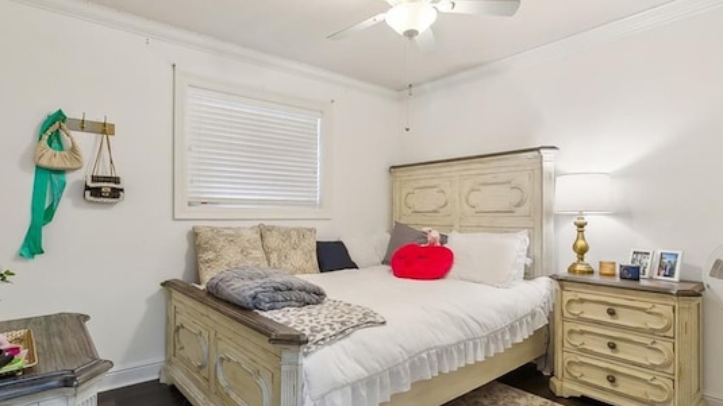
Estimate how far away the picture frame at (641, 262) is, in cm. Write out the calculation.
Endpoints: (641, 249), (641, 278)
True span ~ 19.6 cm
Span in the image = 278 - 249 = 29 px
Focal length ~ 400 px
Depth = focal length * true span / span in the image = 400 * 19.6 / 29 = 270.3 cm
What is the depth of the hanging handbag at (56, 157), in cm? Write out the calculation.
Endpoints: (58, 121), (58, 171)
True span ~ 30.4 cm
Span in the image = 171 - 121 = 50 px
Depth = focal length * true span / span in the image = 400 * 30.4 / 50 = 243.2 cm
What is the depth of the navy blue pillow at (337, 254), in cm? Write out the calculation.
Endpoints: (317, 266), (357, 266)
True span ~ 34.8 cm
Span in the image = 357 - 317 = 40 px
Depth = focal length * true span / span in the image = 400 * 34.8 / 40 = 348.0 cm
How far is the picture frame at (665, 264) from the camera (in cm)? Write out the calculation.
Endpoints: (666, 250), (666, 280)
True span ~ 19.3 cm
Span in the image = 280 - 250 = 30 px
Depth = focal length * true span / span in the image = 400 * 19.3 / 30 = 257.3 cm
